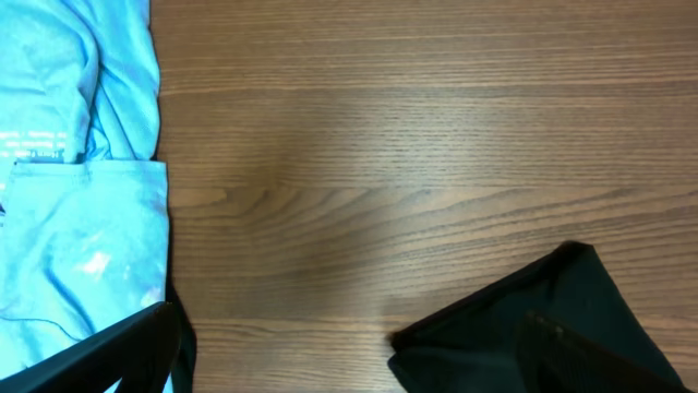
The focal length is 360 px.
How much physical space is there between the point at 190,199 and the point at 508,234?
0.30m

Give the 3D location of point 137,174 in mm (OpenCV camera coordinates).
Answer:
(-183, -20, 303)

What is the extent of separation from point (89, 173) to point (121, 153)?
0.095 ft

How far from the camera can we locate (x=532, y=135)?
12.63 inches

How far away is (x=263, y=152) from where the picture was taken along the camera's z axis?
32.4cm

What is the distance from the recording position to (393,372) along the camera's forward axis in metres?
0.34

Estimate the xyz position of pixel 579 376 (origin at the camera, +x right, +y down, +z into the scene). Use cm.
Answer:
(4.6, 3.6, 7.0)

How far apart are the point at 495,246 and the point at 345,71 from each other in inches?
8.32

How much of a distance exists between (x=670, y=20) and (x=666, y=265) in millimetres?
222

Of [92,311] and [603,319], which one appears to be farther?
[603,319]

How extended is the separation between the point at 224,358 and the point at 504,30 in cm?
40.0

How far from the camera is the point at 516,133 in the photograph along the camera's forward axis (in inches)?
12.63

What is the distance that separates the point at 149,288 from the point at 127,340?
0.27 meters

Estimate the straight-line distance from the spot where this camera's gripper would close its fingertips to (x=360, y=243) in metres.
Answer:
0.23

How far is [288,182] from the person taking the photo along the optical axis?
12.82 inches

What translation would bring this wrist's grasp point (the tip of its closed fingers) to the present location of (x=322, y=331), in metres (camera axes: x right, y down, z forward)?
(-0.026, 0.093, 0.240)

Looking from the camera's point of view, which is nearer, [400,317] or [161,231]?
[161,231]

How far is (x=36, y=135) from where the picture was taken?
0.30 m

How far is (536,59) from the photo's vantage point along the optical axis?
1.037 ft

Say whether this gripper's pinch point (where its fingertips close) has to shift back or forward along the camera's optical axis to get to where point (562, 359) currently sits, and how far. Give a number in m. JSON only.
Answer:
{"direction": "back", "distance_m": 0.020}

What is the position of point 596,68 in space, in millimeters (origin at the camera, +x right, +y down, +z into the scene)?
(221, -116, 316)

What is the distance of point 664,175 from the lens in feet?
1.06

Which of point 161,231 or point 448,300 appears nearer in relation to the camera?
point 161,231

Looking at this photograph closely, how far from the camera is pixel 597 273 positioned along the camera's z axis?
32.7 cm

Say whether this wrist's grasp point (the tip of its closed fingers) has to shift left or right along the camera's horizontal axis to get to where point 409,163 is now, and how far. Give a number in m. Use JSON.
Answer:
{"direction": "right", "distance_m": 0.055}
